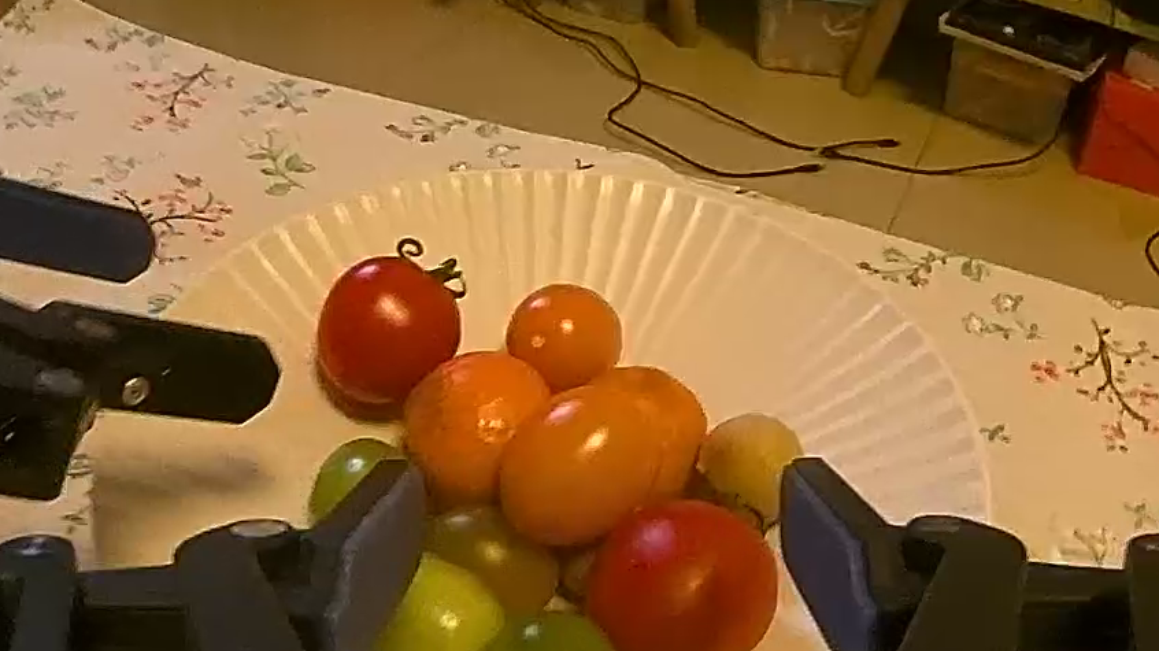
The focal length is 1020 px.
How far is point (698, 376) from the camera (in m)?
0.281
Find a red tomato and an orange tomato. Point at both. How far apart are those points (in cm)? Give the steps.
Red tomato: pixel (680, 590), depth ≈ 18.9 cm
Orange tomato: pixel (566, 329), depth ≈ 25.9 cm
Difference across the image ≈ 5.1 cm
Depth difference = 25.9 − 18.9 = 7.0 cm
Distance = √(difference across the image² + depth difference²) = √(5.1² + 7.0²) = 8.7 cm
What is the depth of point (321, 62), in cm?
119.4
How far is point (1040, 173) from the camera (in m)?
1.059
